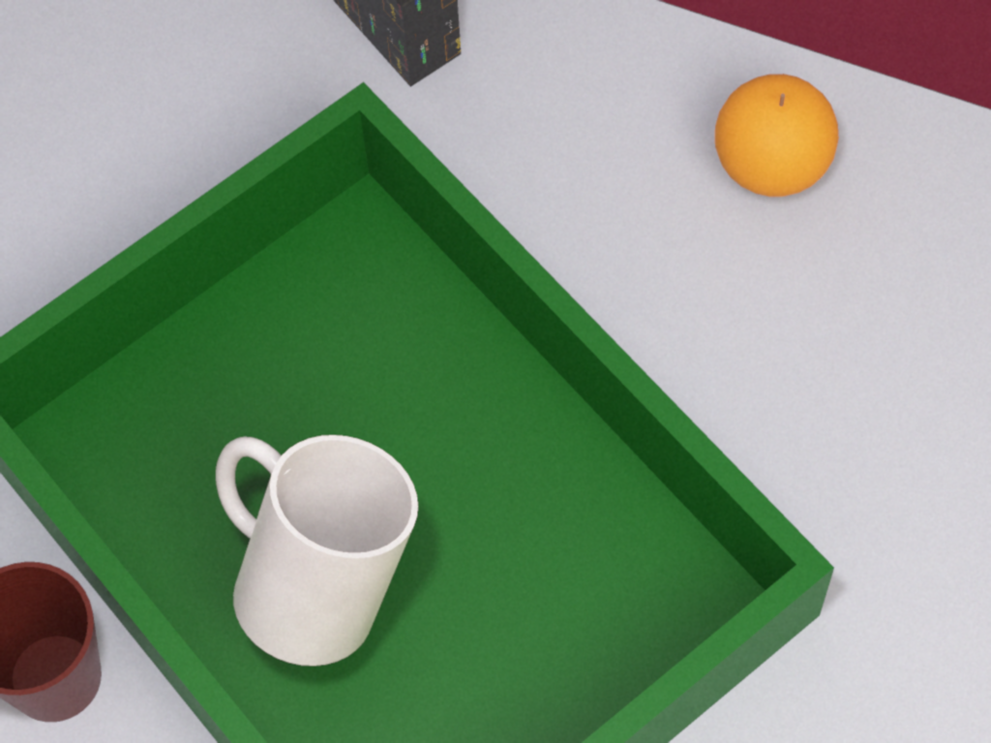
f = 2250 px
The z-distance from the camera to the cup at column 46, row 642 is 1.3m.
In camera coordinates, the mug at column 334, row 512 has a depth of 1.2m.
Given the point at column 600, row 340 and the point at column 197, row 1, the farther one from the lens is the point at column 197, row 1.
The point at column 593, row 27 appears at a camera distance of 1.4m.
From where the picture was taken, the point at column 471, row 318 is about 1.3m away.
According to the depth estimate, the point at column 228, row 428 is 1.3m from the camera.
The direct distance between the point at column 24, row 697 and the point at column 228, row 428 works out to 0.2m.
